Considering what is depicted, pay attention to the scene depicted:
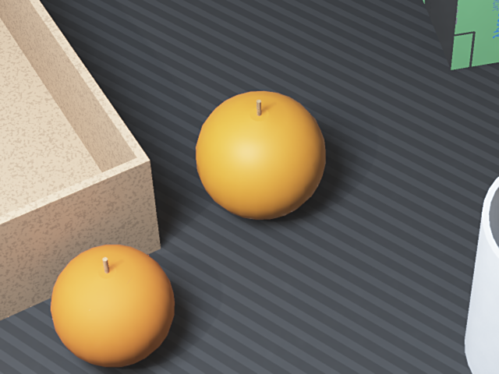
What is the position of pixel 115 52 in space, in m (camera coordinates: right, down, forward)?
(-0.084, -0.084, 0.946)

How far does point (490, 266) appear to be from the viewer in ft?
2.34

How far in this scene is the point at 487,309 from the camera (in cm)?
73.4

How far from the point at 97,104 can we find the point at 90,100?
0.01 meters

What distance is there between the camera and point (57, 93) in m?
0.90

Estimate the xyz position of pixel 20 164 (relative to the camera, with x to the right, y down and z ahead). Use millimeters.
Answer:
(-134, -13, 884)

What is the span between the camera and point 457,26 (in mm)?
898

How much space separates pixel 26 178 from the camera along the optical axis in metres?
0.88

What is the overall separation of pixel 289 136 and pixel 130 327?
0.14 m

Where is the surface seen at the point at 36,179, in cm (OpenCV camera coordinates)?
(-12.4, -0.4, 87.6)

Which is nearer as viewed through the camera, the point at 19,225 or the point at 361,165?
the point at 19,225

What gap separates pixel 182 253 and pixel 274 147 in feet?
0.28

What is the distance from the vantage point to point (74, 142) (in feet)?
2.93

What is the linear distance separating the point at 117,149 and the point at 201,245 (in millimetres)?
74

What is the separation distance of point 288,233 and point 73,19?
224 millimetres

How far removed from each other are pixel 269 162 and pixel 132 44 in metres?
0.18

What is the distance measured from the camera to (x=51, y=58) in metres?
0.88

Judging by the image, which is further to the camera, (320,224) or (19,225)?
(320,224)

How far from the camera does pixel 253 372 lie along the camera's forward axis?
2.588ft

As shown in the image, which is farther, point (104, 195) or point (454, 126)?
point (454, 126)

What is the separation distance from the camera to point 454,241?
84.1 centimetres
